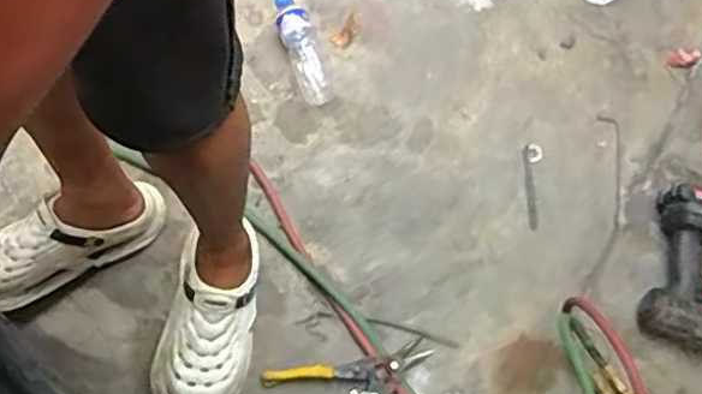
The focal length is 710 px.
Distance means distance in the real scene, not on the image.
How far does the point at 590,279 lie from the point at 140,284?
689 millimetres

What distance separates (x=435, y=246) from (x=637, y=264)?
296mm

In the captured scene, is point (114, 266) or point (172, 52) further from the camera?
point (114, 266)

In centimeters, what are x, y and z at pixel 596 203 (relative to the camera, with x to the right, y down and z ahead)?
(38.3, 0.7, 116.8)

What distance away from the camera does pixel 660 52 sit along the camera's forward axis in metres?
1.273

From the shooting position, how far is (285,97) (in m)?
1.197

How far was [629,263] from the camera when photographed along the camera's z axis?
111.6 cm

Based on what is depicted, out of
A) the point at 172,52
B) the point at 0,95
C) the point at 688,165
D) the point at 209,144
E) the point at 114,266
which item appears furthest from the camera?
the point at 688,165

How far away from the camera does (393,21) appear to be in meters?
1.242

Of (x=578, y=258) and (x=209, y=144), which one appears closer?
(x=209, y=144)

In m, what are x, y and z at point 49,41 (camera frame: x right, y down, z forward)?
(-0.168, -0.087, 0.371)

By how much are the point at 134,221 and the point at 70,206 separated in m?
0.096

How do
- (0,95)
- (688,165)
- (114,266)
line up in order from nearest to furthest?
1. (0,95)
2. (114,266)
3. (688,165)

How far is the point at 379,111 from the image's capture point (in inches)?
47.21

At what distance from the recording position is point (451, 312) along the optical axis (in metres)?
1.105

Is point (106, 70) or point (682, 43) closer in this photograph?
point (106, 70)

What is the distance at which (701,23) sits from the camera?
1.316 meters

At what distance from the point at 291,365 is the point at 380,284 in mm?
180

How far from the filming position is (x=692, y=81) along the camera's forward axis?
1.259 meters

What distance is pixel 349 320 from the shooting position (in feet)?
3.495

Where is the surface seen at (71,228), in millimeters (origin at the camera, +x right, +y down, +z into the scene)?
(-402, 45, 979)

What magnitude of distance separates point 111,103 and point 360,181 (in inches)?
23.12
